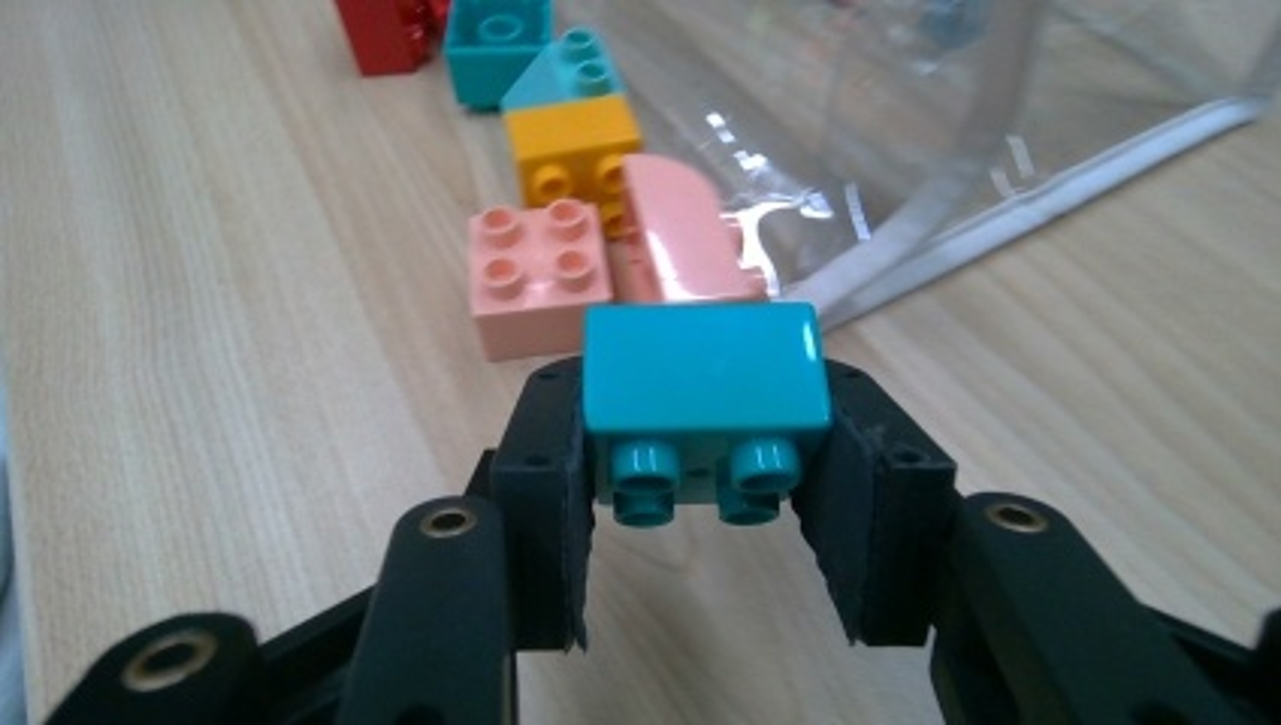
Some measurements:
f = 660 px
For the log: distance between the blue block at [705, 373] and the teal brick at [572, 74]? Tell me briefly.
Around 5.1 inches.
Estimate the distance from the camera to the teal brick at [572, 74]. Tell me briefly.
7.1 inches from the camera.
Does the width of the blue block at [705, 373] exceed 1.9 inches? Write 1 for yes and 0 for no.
0
